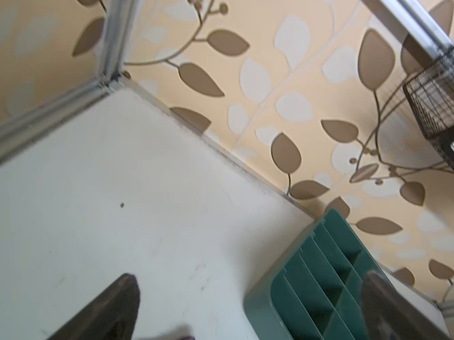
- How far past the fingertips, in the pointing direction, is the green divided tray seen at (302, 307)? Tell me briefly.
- Around 16.5 centimeters to go.
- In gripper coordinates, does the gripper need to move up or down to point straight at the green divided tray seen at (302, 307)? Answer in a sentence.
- Move down.
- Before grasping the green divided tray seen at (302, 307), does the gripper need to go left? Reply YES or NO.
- NO
